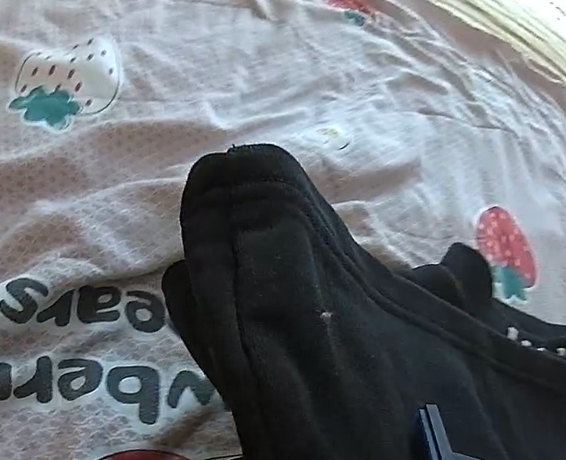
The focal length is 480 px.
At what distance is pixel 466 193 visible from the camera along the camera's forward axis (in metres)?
0.310

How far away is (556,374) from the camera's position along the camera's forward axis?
21.2 cm

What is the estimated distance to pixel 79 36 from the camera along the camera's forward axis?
0.820 ft

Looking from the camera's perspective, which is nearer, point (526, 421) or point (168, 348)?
point (168, 348)

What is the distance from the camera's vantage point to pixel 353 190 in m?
0.249

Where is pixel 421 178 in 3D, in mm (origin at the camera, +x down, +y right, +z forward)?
(-34, 86, 295)

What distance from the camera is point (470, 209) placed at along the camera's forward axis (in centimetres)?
30.1

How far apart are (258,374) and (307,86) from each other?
0.806ft

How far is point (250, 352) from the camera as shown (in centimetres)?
9.5

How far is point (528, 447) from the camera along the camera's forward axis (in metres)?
0.181

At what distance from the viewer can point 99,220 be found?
0.577 feet

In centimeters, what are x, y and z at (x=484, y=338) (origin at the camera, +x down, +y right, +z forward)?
(4.8, 9.2, 20.3)

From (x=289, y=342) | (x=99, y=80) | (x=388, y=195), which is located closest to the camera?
(x=289, y=342)

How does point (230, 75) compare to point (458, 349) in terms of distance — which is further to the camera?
point (230, 75)

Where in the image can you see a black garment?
(323, 355)

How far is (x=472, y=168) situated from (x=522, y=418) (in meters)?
0.196

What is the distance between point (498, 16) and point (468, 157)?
1.760 feet

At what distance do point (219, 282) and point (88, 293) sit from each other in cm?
8.6
